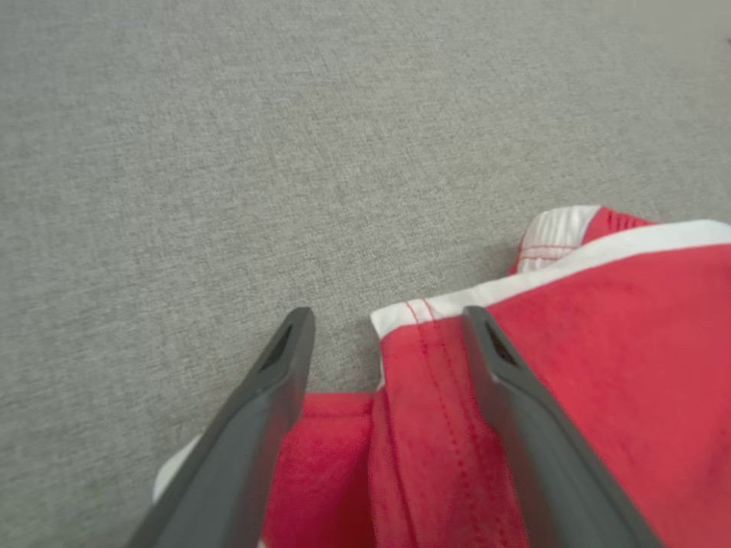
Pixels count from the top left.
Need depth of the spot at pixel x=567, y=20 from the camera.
Maybe 9 in.
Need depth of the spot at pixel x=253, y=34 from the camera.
Maybe 7 in.
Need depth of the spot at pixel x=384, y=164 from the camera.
Maybe 6 in.
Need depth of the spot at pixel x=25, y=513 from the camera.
Maybe 4 in.
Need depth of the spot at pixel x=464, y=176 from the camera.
Maybe 6 in.
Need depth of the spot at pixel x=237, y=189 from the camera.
Maybe 5 in.
